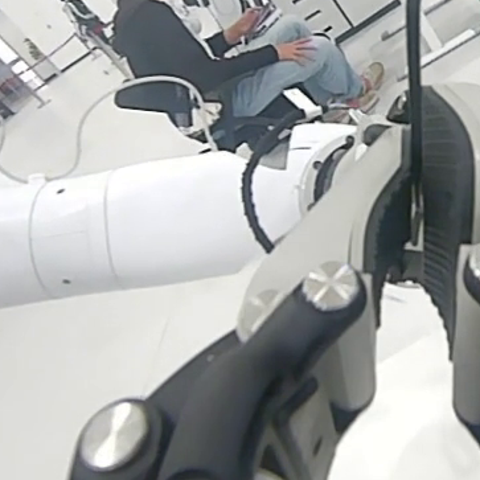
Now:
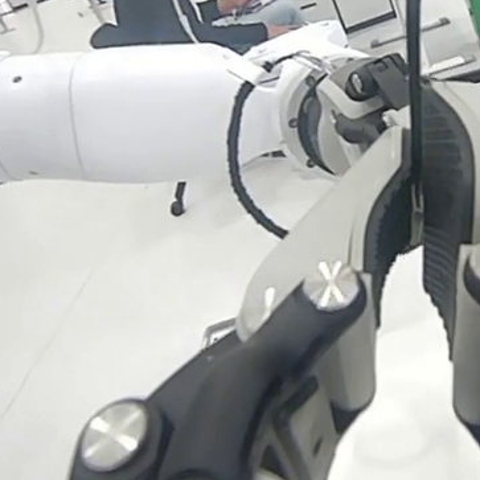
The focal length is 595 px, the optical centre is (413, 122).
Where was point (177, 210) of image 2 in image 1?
hidden
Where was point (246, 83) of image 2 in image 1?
moved
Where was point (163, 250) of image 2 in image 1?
[229, 281]
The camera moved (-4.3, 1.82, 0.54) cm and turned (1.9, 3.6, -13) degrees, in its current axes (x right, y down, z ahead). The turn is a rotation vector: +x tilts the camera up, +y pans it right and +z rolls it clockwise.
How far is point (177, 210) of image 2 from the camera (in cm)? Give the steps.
Match in image 1: hidden, so can't triangulate
Depth ≈ 233.7 cm
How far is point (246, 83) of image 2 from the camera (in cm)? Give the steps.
Match in image 1: it moved, so can't triangulate
Depth ≈ 34.1 cm
